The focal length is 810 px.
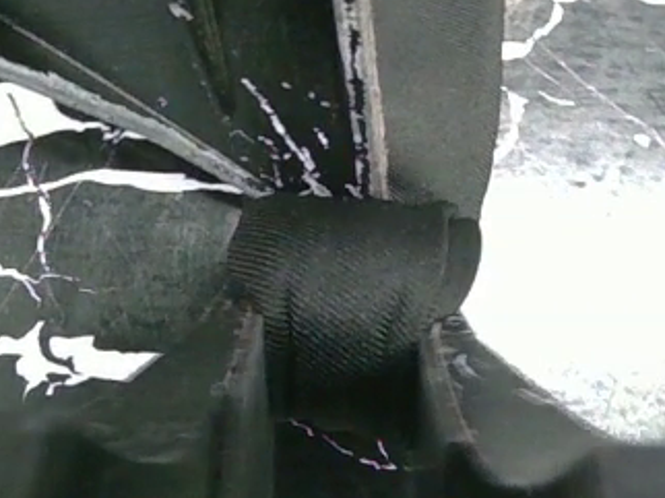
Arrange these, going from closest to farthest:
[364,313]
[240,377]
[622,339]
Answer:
[240,377], [364,313], [622,339]

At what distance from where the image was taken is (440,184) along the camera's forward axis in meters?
0.151

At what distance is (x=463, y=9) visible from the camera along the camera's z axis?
0.153 meters

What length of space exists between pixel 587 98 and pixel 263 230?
0.075m

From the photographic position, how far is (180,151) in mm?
128

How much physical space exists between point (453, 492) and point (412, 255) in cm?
6.1

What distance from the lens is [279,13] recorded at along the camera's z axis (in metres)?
0.106

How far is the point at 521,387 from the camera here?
0.308ft

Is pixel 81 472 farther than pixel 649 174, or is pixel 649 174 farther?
pixel 649 174

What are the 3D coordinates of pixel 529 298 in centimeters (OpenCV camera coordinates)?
(3.8, 0.9, 15.6)

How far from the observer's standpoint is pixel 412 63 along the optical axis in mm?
148

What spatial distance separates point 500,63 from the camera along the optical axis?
0.157m

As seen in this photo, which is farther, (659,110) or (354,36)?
(659,110)

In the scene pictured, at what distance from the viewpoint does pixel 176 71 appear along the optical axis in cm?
11.5

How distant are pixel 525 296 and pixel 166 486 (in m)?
0.121

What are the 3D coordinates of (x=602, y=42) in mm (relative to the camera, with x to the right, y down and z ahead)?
(56, -43, 161)

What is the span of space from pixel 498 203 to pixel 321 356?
5.5 cm

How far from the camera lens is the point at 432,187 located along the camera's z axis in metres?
0.150

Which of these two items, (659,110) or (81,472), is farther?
(659,110)

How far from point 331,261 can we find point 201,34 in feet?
0.128

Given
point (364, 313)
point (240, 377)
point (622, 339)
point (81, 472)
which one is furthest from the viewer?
point (622, 339)

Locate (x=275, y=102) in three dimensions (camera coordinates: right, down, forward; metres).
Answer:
(-0.008, -0.022, 0.119)

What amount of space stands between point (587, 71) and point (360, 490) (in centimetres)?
9.4
